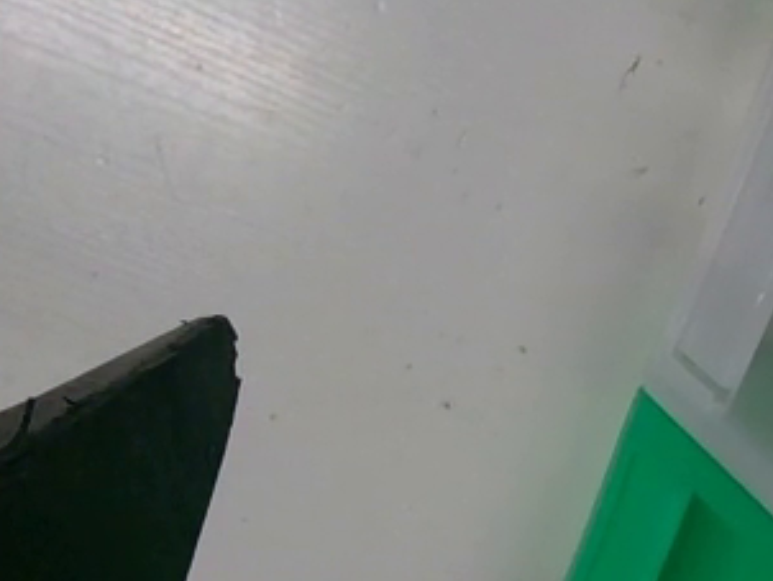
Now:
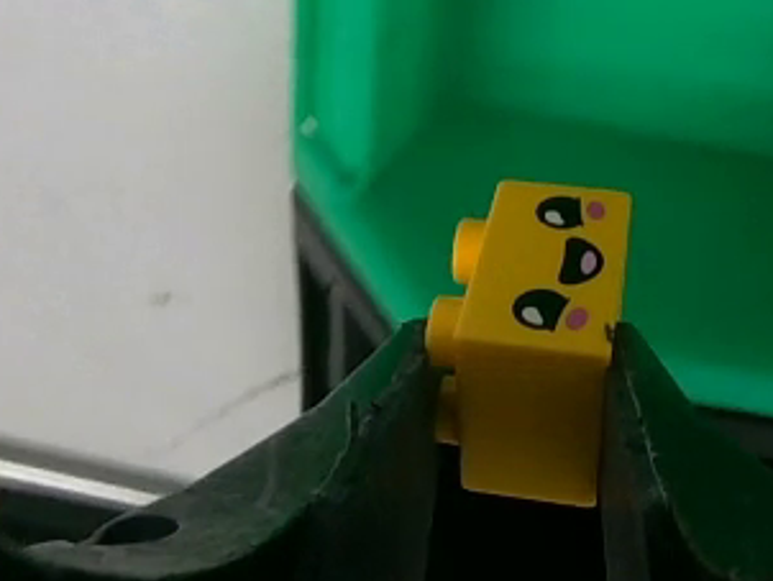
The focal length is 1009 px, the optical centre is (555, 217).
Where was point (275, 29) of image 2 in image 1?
[508, 571]
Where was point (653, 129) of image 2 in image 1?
out of view
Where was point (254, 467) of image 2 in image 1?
on the gripper
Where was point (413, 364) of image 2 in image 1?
on the gripper
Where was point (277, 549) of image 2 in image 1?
on the gripper
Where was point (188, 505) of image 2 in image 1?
on the gripper
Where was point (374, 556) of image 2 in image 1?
on the gripper
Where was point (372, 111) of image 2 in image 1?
out of view
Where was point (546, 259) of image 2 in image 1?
out of view
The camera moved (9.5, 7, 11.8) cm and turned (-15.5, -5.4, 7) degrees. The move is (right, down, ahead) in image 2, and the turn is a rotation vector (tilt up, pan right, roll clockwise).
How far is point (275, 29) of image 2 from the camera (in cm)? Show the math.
In image 1: (508, 571)
Lens distortion: small
With the camera's turn undone = (508, 571) rotated by (15.5, 5.4, -7) degrees = (629, 283)
Parallax in x = 629 - 275 = 354 px
Pixels from centre = 629 - 555 = 74 px
Depth = (focal length · move right - pixels from centre · move ahead) / parallax = (1009 · 9.5 - 74 · 11.8) / 354 = (9585.5 - 873.2) / 354 = 8712.3 / 354 = 24.6 cm
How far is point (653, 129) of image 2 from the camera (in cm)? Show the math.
In image 1: out of view, so can't triangulate
Depth by eye ≈ 24.8 cm
